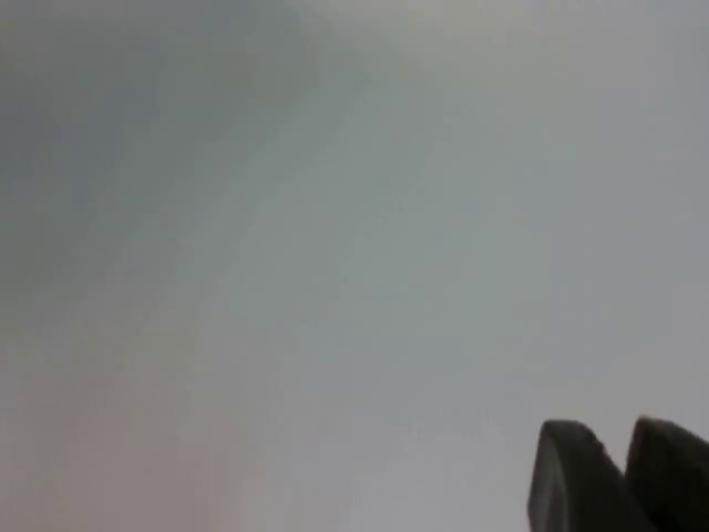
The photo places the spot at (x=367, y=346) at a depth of 389 mm.
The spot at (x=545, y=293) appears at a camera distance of 449 mm.
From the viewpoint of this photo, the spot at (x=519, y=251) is 457 mm away.
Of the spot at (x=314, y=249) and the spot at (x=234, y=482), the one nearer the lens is the spot at (x=234, y=482).
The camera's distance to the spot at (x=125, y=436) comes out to 325 mm.
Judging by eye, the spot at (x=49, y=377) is 325 mm from the camera.
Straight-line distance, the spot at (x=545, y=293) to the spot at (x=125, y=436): 275 mm.
